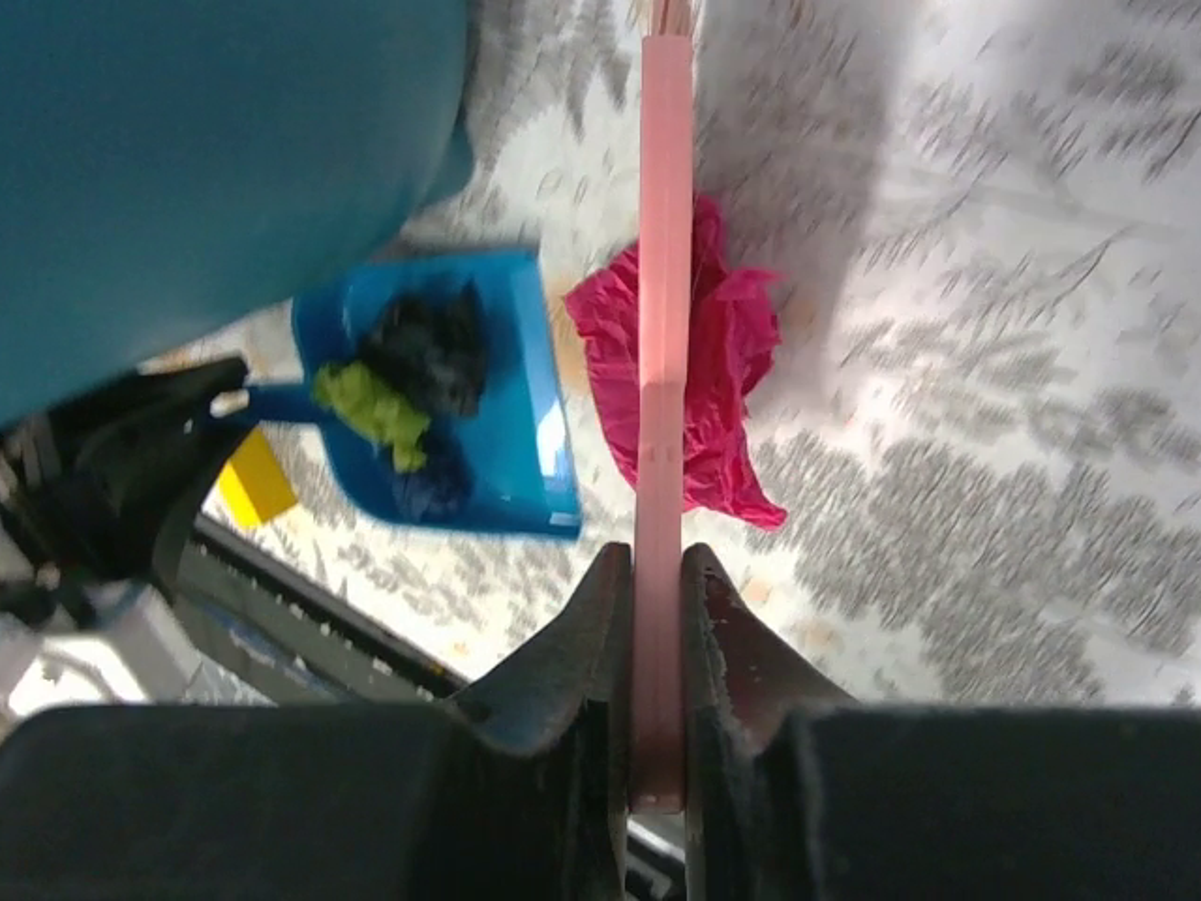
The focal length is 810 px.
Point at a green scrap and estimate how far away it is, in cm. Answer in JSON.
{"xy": [353, 393], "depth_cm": 32.5}
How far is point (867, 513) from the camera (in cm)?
28.4
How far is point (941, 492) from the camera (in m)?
0.267
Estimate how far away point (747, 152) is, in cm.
24.8
